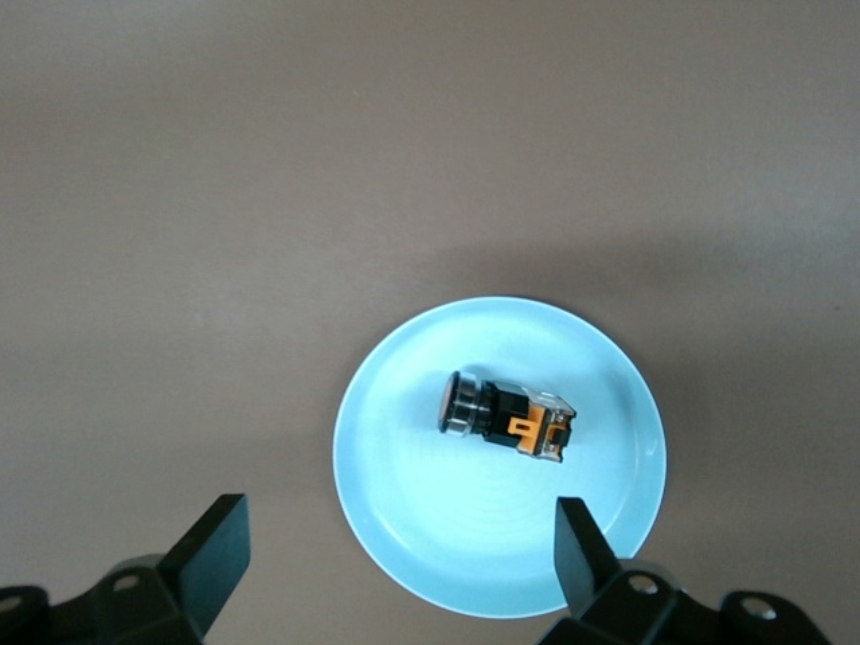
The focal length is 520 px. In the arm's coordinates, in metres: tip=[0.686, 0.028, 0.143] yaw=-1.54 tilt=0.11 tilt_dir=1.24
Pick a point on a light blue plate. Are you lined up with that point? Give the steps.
Light blue plate: pixel (449, 511)
Going straight down, the gripper lands at: (437, 435)
Gap right in the image ≈ 0.002 m
Gap up in the image ≈ -0.054 m
Image right, in the arm's axes = (cos(yaw), sin(yaw)) = (cos(-1.54), sin(-1.54)) = (0.031, -1.000)
Image up, in the arm's axes = (-sin(yaw), cos(yaw)) = (1.000, 0.031)
Move = gap right · image right + gap up · image up = 0.002 · (0.031, -1.000) + (-0.054) · (1.000, 0.031) = (-0.054, -0.004) m
Target = tip + move = (0.686, 0.028) + (-0.054, -0.004) = (0.632, 0.024) m
Length of the move = √((-0.054)² + (-0.004)²) = 0.054 m
Lined up (within 0.02 m)? 0.054 ≥ 0.02, so no
